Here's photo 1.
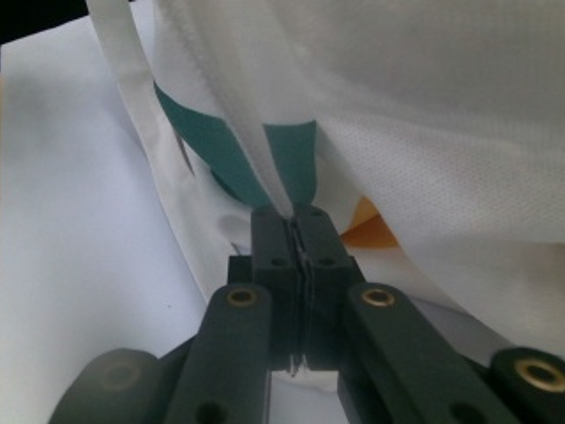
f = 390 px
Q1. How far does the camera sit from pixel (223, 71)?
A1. 0.096 m

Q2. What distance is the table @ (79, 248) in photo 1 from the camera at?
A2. 0.199 m

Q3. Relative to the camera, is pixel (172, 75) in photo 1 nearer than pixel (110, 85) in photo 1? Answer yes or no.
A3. yes

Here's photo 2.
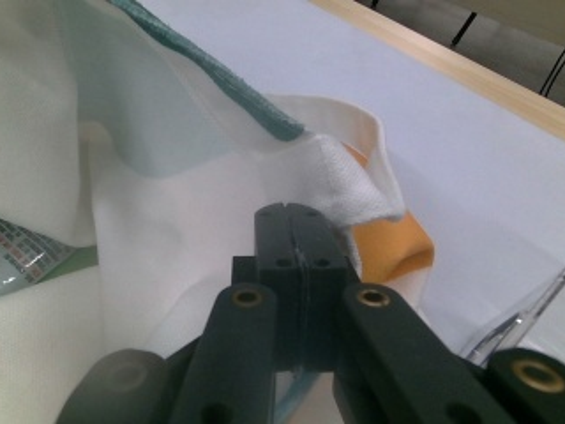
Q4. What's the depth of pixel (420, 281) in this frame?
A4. 0.168 m

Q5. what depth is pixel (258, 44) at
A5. 0.322 m

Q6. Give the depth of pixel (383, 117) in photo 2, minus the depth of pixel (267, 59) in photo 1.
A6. 0.181 m

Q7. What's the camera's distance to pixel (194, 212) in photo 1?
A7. 0.196 m

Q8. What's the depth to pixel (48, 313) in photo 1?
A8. 0.177 m

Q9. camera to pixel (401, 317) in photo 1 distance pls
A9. 0.067 m

